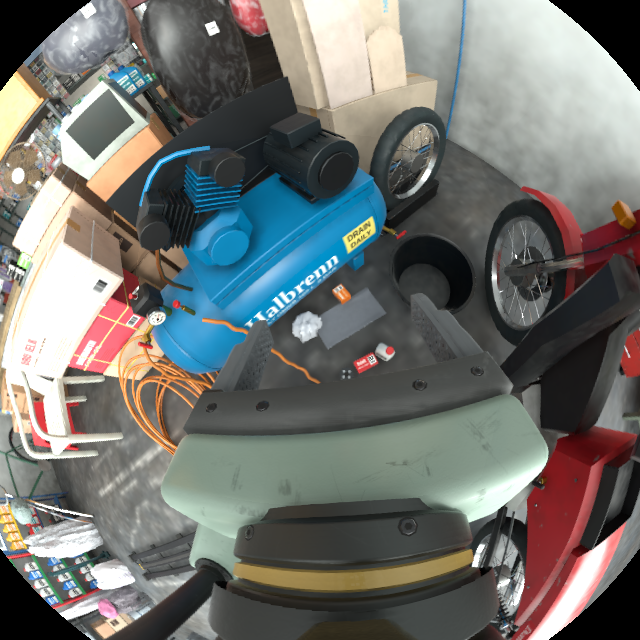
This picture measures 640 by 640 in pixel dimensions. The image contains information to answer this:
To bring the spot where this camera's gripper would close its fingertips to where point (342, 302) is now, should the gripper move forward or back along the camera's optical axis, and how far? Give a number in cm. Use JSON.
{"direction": "forward", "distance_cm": 87.2}

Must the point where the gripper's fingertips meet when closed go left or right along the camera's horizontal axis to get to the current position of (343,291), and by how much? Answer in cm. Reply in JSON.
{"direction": "right", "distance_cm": 8.9}

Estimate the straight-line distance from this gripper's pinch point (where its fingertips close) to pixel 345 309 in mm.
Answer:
890

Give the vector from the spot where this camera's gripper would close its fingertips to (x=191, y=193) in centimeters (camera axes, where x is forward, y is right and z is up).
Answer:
(28.3, -31.7, 29.8)

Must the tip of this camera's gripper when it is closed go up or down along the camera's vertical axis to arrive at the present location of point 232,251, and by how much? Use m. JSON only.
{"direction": "up", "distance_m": 0.176}

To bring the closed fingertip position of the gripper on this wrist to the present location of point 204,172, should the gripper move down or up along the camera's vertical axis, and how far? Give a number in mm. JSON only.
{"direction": "up", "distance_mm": 313}

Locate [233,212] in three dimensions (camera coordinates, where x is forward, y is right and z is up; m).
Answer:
(0.528, -0.218, 0.271)

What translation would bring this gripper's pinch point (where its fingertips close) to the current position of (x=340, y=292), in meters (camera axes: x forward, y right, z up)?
(0.867, 0.076, 0.120)

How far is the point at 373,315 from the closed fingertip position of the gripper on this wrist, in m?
0.882

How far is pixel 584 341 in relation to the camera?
0.304 metres

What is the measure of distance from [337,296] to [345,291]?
42mm

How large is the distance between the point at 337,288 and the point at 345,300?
6.4 centimetres

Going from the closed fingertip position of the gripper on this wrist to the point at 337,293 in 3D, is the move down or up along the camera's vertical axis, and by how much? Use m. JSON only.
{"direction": "up", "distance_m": 0.116}

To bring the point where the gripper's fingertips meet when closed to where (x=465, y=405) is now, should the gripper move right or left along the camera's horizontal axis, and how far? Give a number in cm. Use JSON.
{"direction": "right", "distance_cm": 2.8}

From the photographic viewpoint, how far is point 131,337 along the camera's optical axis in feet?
2.895

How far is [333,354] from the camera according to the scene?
1.001 m

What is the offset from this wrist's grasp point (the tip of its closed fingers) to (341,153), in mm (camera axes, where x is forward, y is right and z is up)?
(324, 40, 414)

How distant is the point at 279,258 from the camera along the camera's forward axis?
0.668 metres

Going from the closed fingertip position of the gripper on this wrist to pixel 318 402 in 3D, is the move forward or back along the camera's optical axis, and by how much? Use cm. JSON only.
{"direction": "back", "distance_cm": 9.3}

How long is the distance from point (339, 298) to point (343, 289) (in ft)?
0.150
